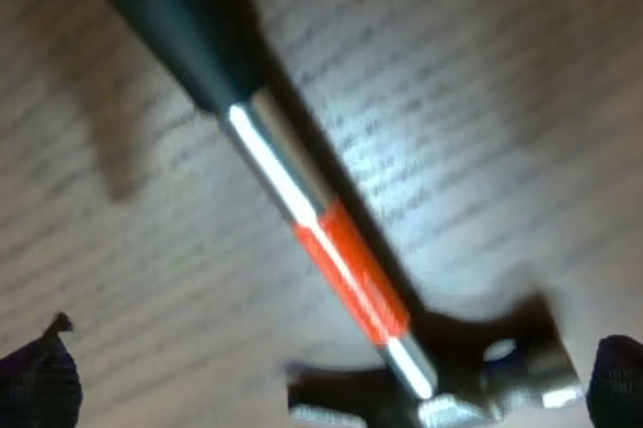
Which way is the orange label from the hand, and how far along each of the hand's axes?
2 millimetres right, then 13 millimetres up, then 20 millimetres forward
